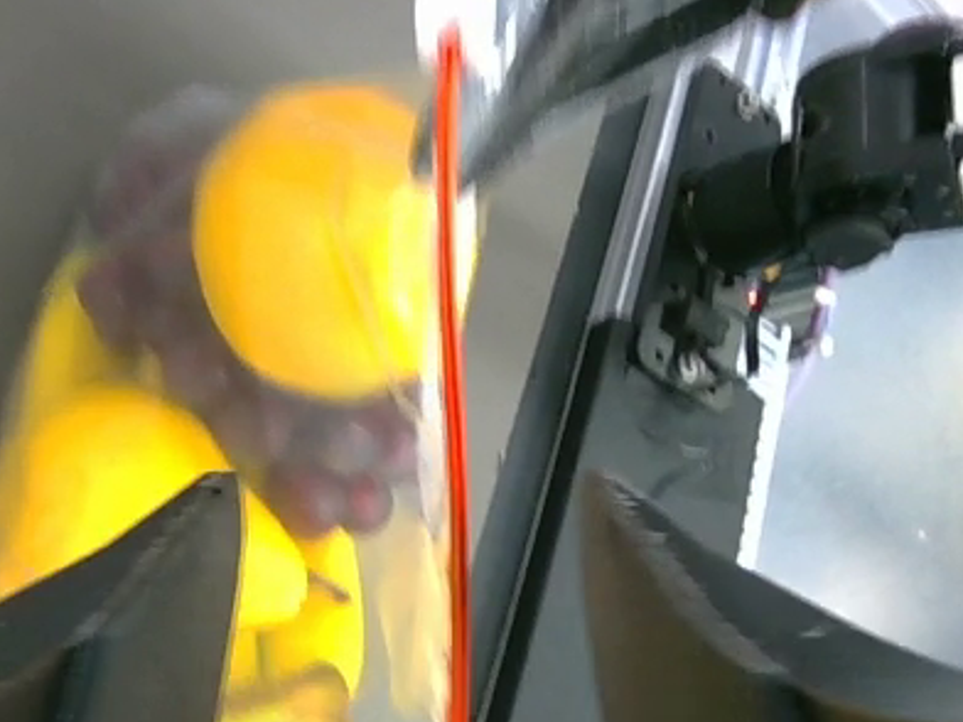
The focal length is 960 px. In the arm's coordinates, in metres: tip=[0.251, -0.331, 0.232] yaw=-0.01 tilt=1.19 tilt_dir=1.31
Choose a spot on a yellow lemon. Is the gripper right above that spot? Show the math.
Yellow lemon: at (111, 455)
Going straight down, the gripper lands at: (92, 561)
Error right in the image ≈ -0.015 m
Error up in the image ≈ 0.023 m
Image right, in the arm's axes = (cos(yaw), sin(yaw)) = (cos(-0.01), sin(-0.01)) = (1.000, -0.010)
Image up, in the arm's axes = (-sin(yaw), cos(yaw)) = (0.010, 1.000)
Move = error right × image right + error up × image up = -0.015 × (1.000, -0.010) + 0.023 × (0.010, 1.000) = (-0.015, 0.023) m
Target = tip + move = (0.251, -0.331) + (-0.015, 0.023) = (0.236, -0.308) m
Length of the move = √((-0.015)² + 0.023²) = 0.027 m
Lined up (within 0.02 m)? 0.027 ≥ 0.02, so no
